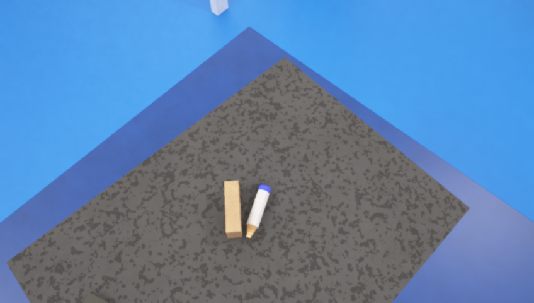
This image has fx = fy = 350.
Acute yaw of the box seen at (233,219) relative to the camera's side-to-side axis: 85 degrees
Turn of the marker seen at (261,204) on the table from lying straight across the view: 72 degrees
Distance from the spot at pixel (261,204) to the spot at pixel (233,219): 0.05 m
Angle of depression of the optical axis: 64 degrees
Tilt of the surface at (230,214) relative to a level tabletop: 0 degrees
